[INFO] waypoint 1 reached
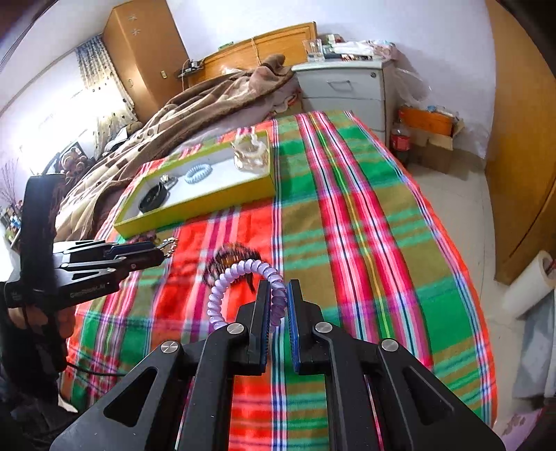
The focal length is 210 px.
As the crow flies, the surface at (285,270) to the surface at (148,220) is 22.2 cm.
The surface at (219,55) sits 126.9 cm from the camera.
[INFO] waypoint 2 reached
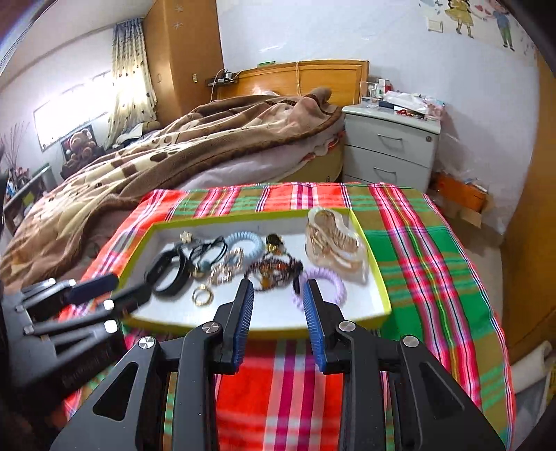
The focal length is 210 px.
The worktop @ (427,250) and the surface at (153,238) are 37.6 cm apart.
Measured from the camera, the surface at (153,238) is 27.3 cm away.
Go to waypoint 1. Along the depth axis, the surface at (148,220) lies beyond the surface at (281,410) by 16.5 cm.
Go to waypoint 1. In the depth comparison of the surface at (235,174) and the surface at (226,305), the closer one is the surface at (226,305).
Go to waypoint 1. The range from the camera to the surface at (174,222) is 28.4 cm.
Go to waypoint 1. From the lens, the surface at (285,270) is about 19.2 cm away.
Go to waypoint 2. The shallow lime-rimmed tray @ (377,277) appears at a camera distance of 17.8 cm.
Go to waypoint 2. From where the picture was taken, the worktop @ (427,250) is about 22.7 cm away.
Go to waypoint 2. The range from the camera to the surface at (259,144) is 59.9 cm.
